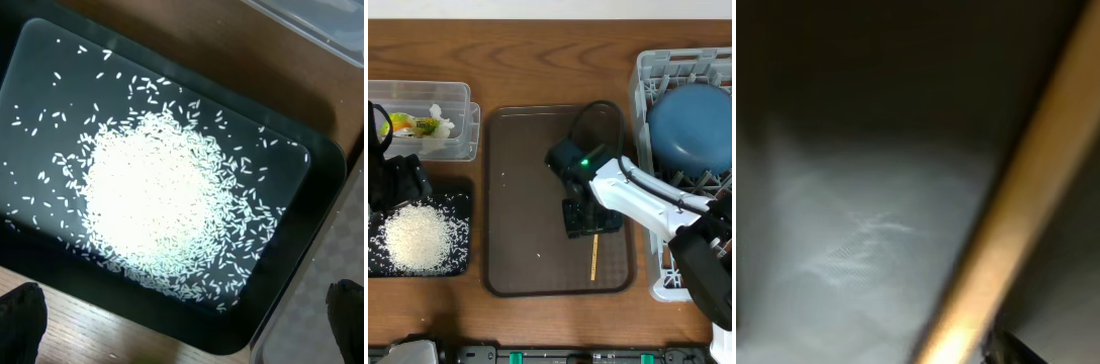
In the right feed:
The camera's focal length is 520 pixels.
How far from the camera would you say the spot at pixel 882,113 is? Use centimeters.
roughly 7.6 cm
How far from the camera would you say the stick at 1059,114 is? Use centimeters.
roughly 7.8 cm
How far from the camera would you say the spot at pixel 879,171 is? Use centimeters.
roughly 8.0 cm
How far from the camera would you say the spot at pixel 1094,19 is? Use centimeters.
roughly 7.1 cm
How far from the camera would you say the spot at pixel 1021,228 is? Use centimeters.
roughly 8.9 cm
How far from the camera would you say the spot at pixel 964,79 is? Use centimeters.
roughly 7.4 cm
